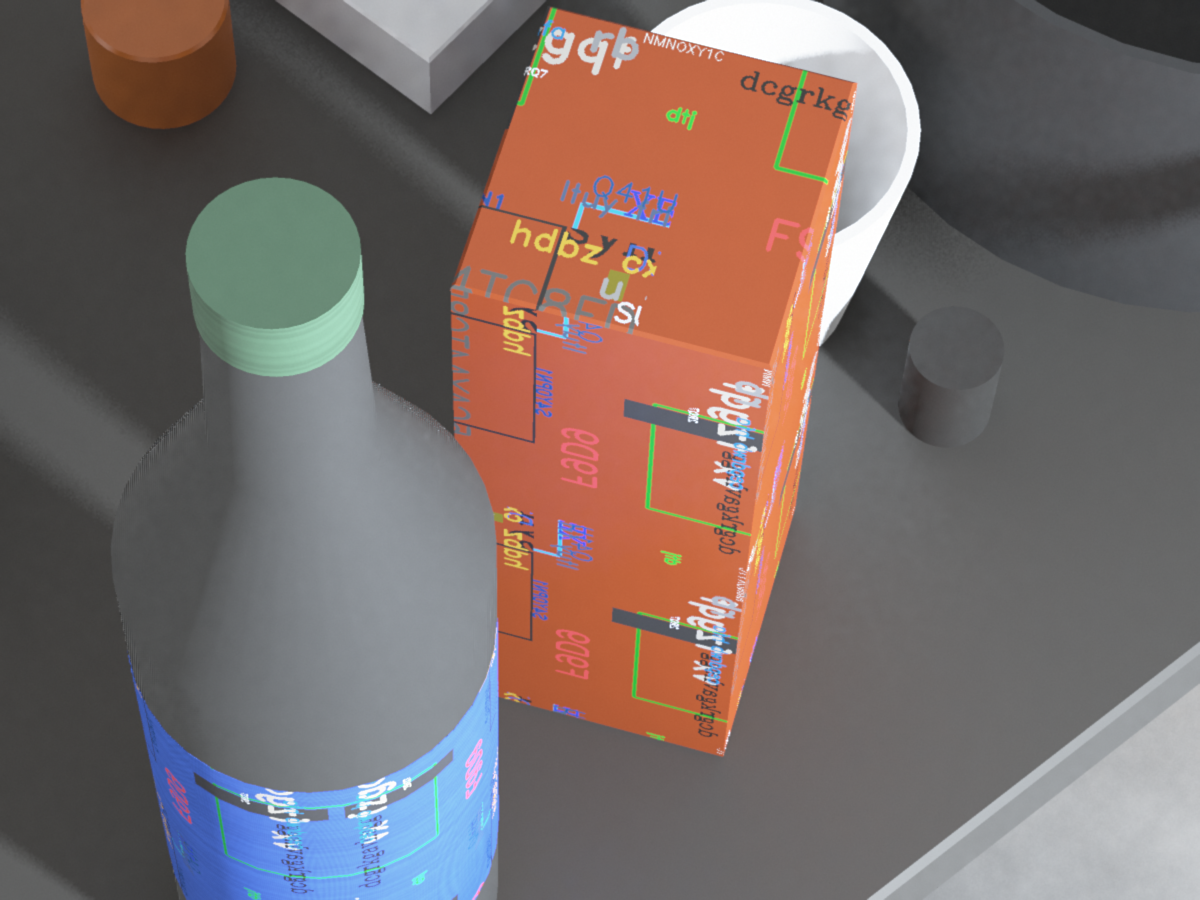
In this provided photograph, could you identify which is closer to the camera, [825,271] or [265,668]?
[265,668]

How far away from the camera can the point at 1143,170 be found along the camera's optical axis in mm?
961

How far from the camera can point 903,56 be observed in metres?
0.99

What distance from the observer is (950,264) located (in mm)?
1025

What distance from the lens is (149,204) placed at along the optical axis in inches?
40.47

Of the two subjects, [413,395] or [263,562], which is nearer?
[263,562]

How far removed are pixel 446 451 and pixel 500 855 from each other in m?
0.20

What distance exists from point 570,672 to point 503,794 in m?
0.04

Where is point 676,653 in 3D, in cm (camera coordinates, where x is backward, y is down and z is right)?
(-91.4, 4.7, 1.8)

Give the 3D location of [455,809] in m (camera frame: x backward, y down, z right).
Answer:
(-0.837, 0.076, -0.031)

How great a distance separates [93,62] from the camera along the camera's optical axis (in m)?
1.03

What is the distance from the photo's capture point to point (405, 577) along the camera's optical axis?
0.75 metres

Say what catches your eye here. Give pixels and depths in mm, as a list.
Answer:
- cylinder (160,58): 1009 mm
- box (645,364): 796 mm

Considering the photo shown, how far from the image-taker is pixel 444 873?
33.97 inches

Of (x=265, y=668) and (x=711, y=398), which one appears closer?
(x=265, y=668)

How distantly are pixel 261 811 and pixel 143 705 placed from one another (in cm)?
3.3

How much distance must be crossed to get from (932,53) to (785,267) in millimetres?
196

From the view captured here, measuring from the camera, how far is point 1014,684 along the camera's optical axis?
3.185ft
